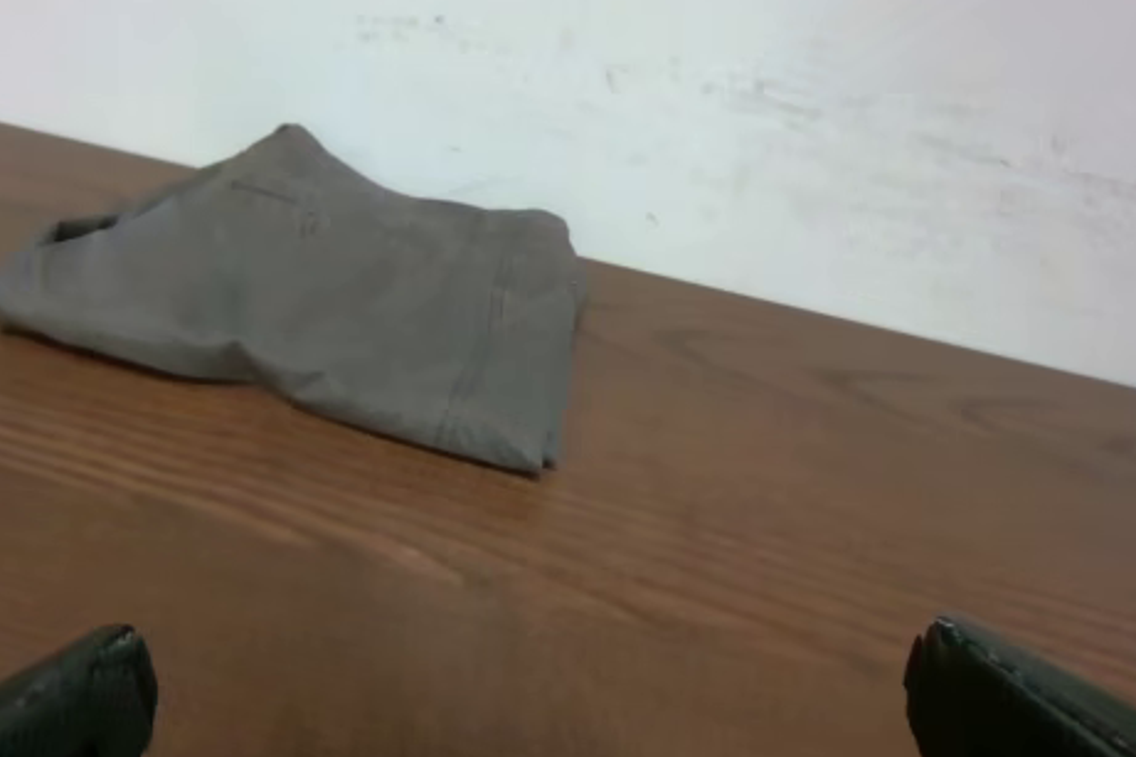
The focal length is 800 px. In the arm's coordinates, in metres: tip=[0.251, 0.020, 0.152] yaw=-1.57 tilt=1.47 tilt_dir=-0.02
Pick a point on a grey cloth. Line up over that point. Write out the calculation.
Grey cloth: at (316, 284)
Where the gripper would land: below the picture
Offset right in the picture ≈ -0.092 m
Offset up in the picture ≈ 0.330 m
Picture right, in the arm's axes = (cos(yaw), sin(yaw)) = (cos(-1.57), sin(-1.57)) = (0.001, -1.000)
Picture up, in the arm's axes = (-sin(yaw), cos(yaw)) = (1.000, 0.001)
Move = offset right * picture right + offset up * picture up = -0.092 * (0.001, -1.000) + 0.330 * (1.000, 0.001) = (0.330, 0.092) m
Target = tip + move = (0.251, 0.020) + (0.330, 0.092) = (0.581, 0.112) m
Length of the move = sqrt(0.330^2 + 0.092^2) = 0.343 m
Lined up before the move (within 0.02 m)? 0.343 >= 0.02, so no
